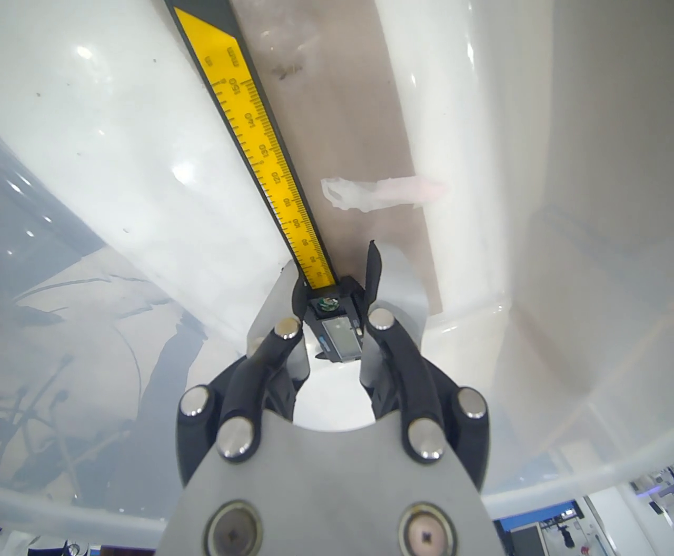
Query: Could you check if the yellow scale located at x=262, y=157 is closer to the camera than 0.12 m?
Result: Yes.
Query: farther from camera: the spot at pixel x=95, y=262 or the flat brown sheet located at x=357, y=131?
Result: The spot at pixel x=95, y=262.
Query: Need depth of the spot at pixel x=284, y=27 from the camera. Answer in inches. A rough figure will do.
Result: Around 3 in.
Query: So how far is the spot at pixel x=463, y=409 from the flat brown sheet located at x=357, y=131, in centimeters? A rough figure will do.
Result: Around 9 cm.
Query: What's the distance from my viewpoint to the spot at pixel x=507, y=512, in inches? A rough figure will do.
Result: Around 4 in.
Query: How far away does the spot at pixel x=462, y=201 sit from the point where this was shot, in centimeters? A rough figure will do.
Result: Around 11 cm.
